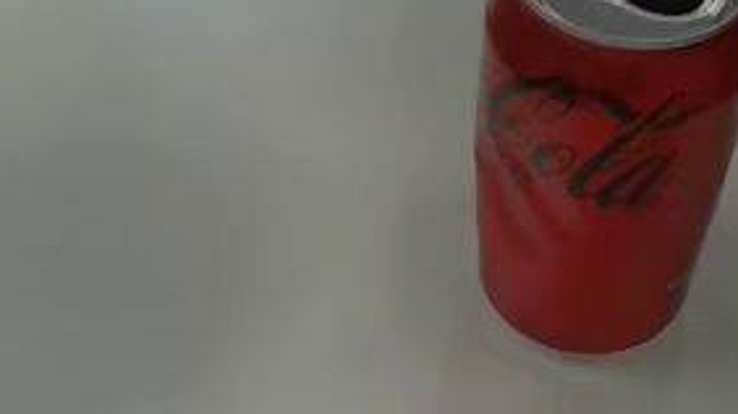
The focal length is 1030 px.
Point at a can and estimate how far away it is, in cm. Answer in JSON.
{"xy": [613, 134], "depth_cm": 23.0}
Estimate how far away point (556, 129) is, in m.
0.23
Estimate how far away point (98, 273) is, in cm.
32.8
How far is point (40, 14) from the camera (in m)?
0.41
